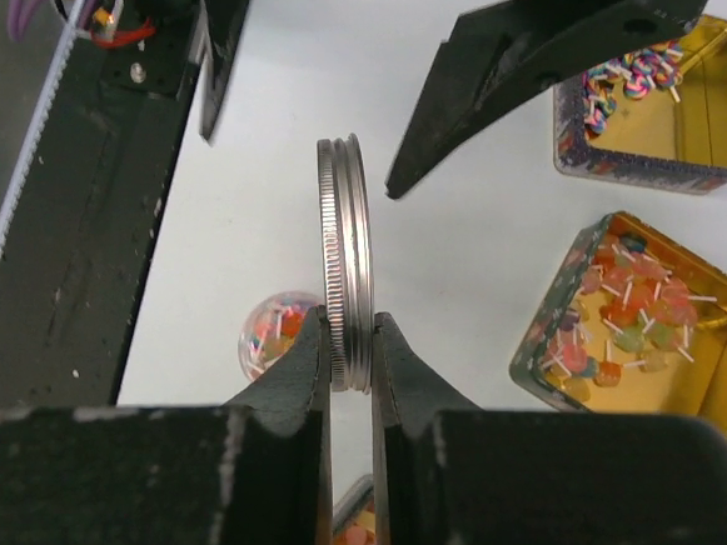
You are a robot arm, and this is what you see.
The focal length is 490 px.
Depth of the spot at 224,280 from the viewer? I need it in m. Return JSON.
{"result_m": 0.423}
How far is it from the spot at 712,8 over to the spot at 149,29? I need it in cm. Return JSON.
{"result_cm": 61.2}
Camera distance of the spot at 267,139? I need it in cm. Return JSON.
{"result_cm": 45.6}
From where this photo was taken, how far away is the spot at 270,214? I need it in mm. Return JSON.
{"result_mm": 441}
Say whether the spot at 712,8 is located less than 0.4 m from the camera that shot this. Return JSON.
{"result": false}
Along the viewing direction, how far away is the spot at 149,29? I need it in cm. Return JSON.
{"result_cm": 45.7}
